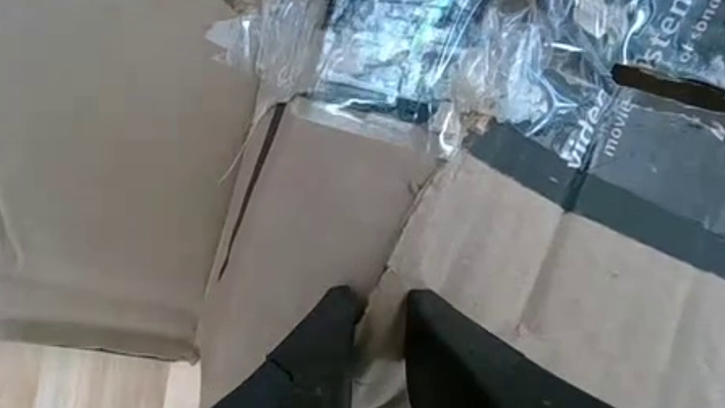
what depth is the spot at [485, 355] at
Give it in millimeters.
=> 75 millimeters
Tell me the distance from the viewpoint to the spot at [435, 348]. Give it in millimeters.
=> 81 millimeters
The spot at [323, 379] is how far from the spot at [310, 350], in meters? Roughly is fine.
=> 0.01 meters
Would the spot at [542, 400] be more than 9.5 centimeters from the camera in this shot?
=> No
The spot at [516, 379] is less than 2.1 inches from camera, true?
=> No
